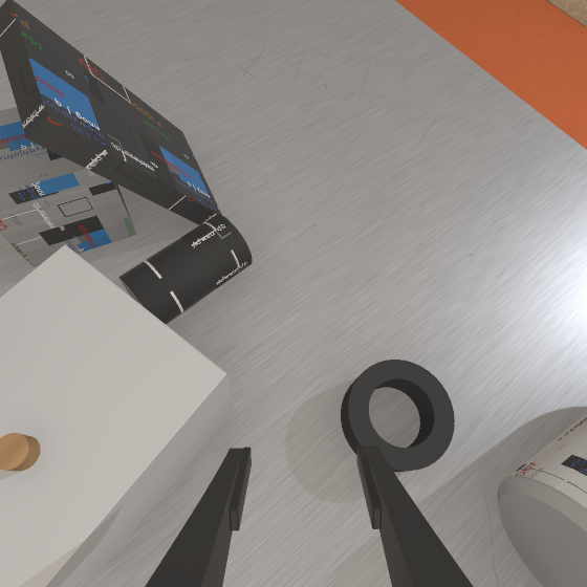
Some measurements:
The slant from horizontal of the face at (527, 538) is 90°.
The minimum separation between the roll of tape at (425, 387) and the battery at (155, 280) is 83 mm.
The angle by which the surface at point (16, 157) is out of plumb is 90°.
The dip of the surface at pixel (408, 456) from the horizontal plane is 0°.
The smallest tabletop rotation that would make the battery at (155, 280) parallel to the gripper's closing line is 41°.
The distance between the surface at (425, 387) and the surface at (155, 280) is 141 mm.
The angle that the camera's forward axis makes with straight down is 25°.
